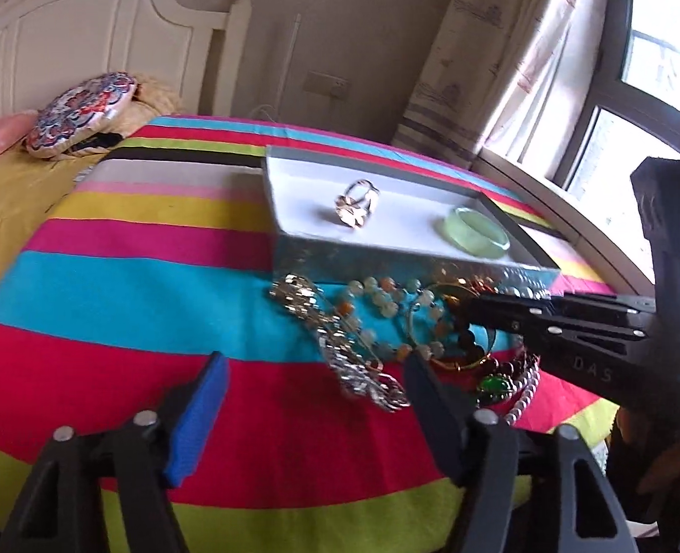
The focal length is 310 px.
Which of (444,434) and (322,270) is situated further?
(322,270)

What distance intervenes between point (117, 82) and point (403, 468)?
101.9 centimetres

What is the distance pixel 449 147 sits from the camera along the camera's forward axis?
0.893 metres

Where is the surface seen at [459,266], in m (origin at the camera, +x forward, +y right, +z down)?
(0.215, 0.087, -0.007)

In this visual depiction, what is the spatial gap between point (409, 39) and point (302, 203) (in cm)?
117.6

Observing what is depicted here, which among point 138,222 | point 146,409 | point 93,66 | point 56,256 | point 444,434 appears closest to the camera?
point 444,434

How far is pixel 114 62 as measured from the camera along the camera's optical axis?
2.330 ft

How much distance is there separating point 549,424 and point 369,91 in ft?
4.148

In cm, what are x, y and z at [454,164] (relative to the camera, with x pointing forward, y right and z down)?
(82.8, 34.3, -32.9)

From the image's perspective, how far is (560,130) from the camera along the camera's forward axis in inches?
31.56

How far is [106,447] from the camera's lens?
0.188 feet

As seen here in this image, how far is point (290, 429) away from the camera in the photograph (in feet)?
0.387

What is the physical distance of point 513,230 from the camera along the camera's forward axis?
1.071ft

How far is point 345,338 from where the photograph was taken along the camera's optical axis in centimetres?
15.6

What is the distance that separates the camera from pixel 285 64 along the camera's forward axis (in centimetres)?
92.0

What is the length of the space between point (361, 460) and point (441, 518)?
4.8 cm

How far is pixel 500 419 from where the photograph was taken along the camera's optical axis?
7.2cm

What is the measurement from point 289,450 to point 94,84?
105.0cm

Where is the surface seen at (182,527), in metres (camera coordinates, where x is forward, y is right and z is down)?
(0.071, -0.053, 0.090)

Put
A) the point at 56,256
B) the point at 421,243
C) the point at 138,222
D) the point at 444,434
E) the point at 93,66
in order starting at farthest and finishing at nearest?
the point at 93,66 > the point at 421,243 > the point at 138,222 > the point at 56,256 > the point at 444,434

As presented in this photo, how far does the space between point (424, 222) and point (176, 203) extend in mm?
239

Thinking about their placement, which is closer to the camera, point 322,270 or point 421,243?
point 322,270

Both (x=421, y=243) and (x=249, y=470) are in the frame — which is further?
(x=421, y=243)
